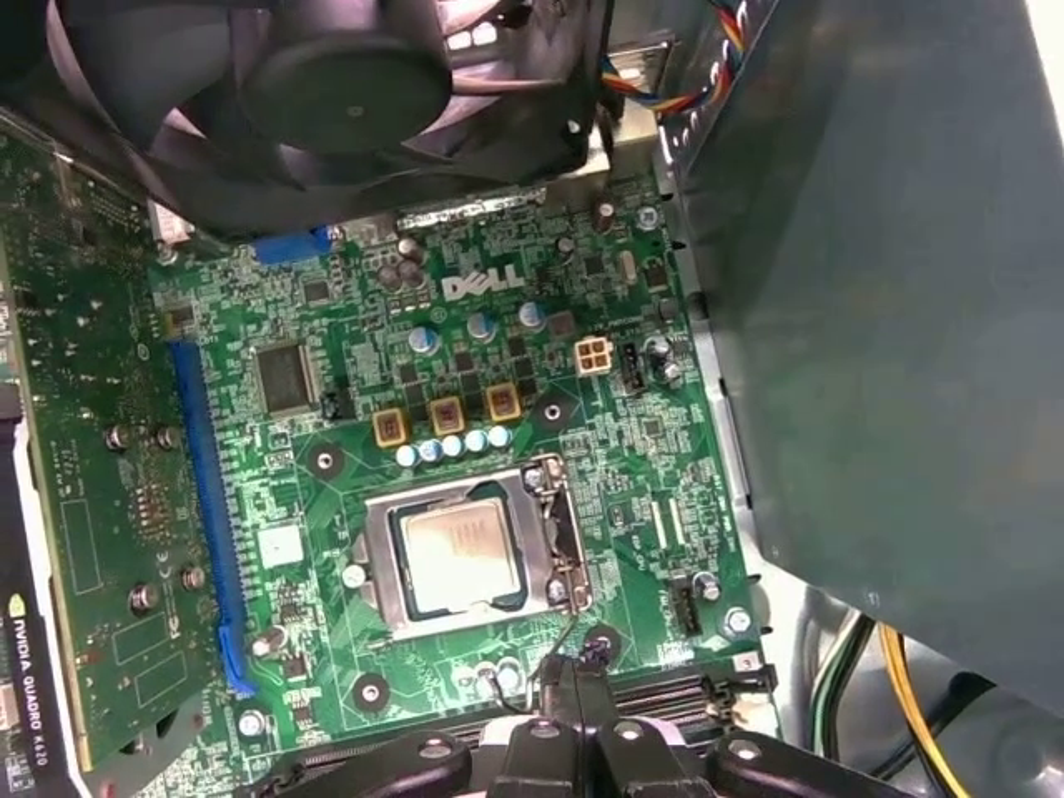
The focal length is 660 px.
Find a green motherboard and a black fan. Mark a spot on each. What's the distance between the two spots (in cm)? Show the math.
Green motherboard: pixel (453, 436), depth ≈ 20.6 cm
Black fan: pixel (263, 115), depth ≈ 11.6 cm
Offset across the image ≈ 6.5 cm
Depth offset = 20.6 - 11.6 = 9.0 cm
Straight-line distance = sqrt(offset across the image^2 + depth offset^2) = sqrt(6.5^2 + 9.0^2) = 11.1 cm
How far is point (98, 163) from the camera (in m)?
0.117
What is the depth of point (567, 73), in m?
0.134
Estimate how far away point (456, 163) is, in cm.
16.1
